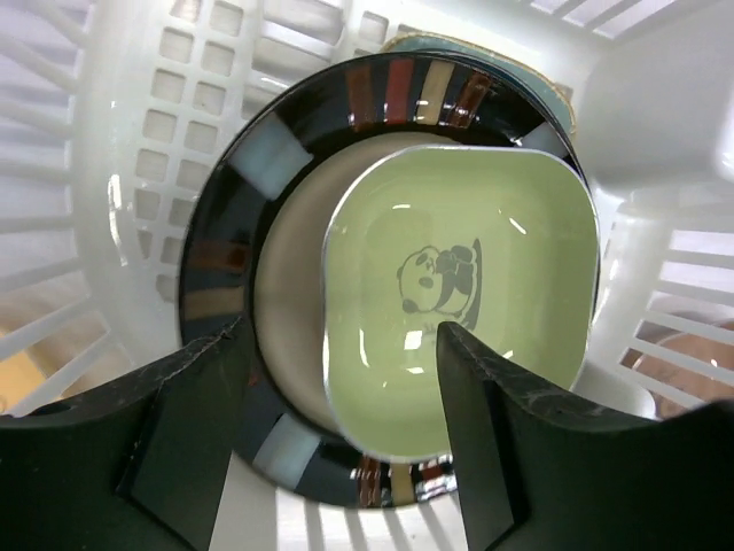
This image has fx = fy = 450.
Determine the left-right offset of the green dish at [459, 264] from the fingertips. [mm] Right 56 mm
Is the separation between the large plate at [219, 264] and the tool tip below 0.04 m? No
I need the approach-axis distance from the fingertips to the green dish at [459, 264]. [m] Around 0.070 m
